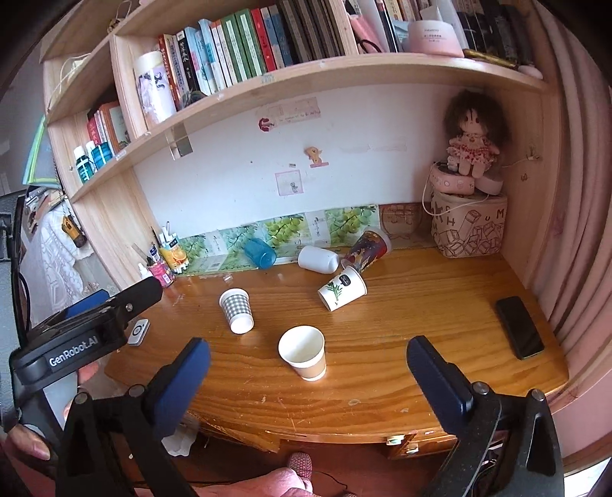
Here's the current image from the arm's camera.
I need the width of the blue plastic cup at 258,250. Maybe 0.067 m.
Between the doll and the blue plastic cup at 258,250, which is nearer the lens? The doll is nearer.
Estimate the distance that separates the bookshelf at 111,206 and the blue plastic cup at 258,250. Straight line: 0.534 m.
